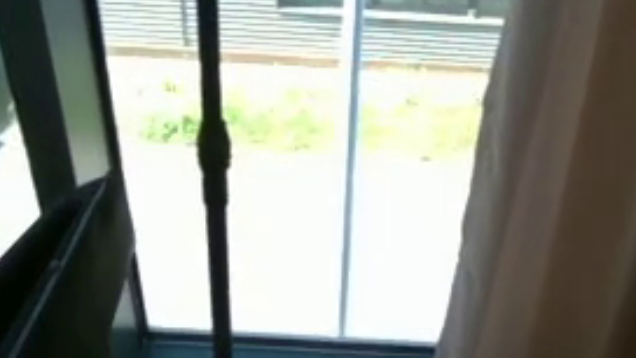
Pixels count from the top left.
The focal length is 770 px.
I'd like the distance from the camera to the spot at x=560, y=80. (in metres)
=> 0.947 metres.
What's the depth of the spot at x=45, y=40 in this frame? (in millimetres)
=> Its depth is about 1042 millimetres.
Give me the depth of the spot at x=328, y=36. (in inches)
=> About 47.5 inches.
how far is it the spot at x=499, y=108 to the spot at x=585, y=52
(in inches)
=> Looks like 5.4 inches.
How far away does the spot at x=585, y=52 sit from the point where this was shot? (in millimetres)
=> 925 millimetres from the camera.
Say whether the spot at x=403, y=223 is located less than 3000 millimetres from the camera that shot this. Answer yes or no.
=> Yes
